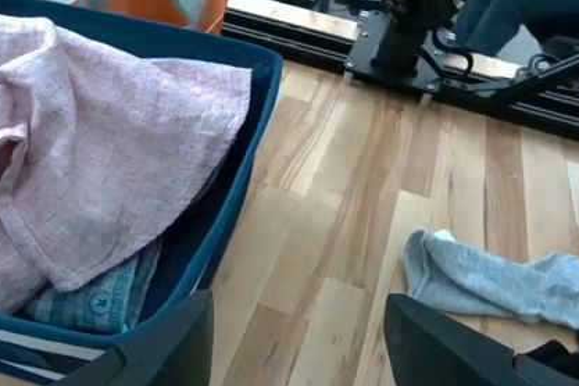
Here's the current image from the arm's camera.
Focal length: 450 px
**Which is true of the light pink cloth located at 21,142 compared with the grey sock: it is farther from the camera, or it is closer to the camera?**
Closer.

**Quick one: down or up in the image to get the gripper clear of the light pink cloth located at 21,142?**
Down.

**Are the gripper's fingertips right or left of the light pink cloth located at 21,142 from this viewpoint?**
Right.

**Assuming the camera doesn't move, which way should the grey sock be pushed sideways so it sits in the horizontal centre of the image?**
Left.

**To head to the grey sock, should the light pink cloth located at 21,142 move down or up in the image?**
Down.

